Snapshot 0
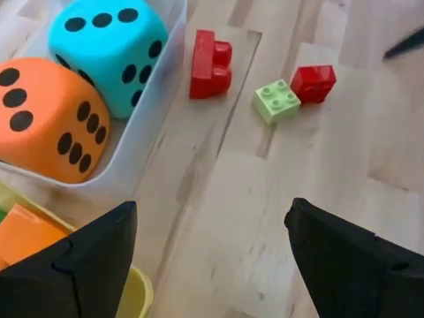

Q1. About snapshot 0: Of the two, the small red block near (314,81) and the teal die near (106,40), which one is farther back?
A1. small red block

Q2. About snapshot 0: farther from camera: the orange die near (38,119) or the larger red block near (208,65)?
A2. larger red block

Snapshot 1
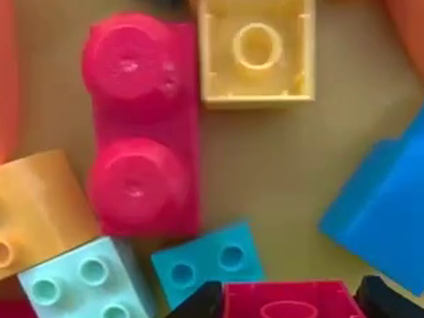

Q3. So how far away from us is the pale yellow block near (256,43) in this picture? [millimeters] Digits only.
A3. 125

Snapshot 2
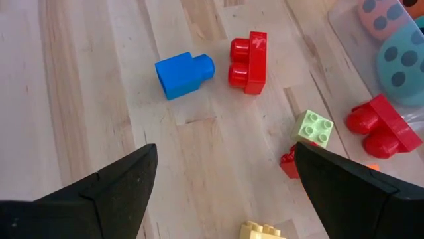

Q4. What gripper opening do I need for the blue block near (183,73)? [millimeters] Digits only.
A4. 40

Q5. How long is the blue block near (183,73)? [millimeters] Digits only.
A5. 59

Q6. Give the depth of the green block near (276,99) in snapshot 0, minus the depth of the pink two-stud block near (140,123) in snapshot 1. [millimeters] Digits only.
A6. 144

